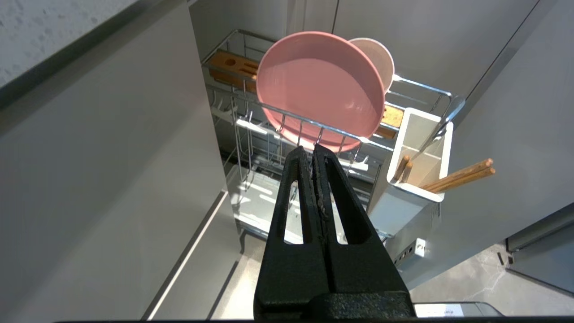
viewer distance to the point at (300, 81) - 50.3 centimetres
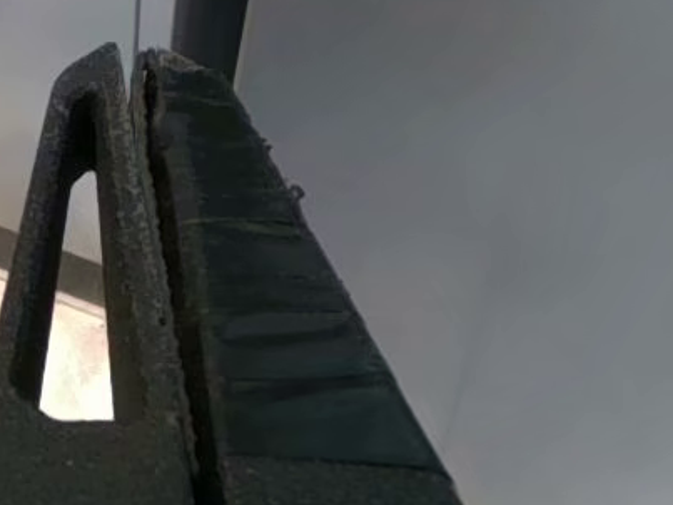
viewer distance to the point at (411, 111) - 39.1 centimetres
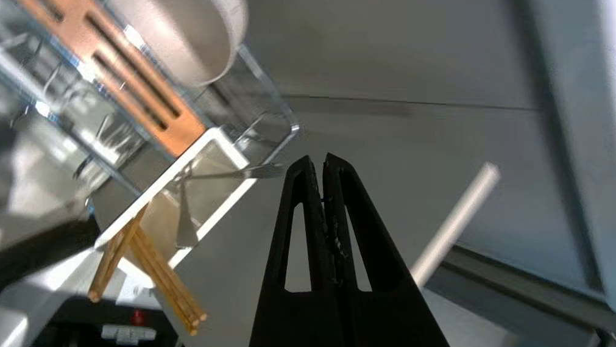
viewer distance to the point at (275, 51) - 56.5 centimetres
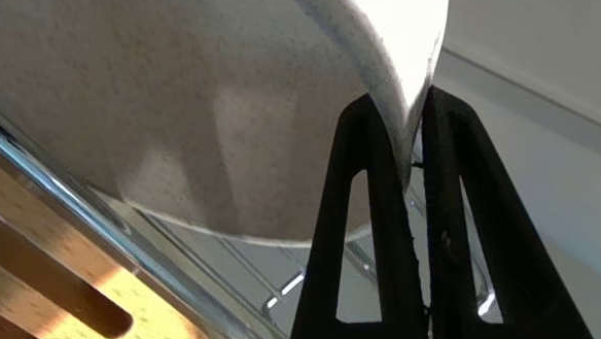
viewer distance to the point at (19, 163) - 14.9 centimetres
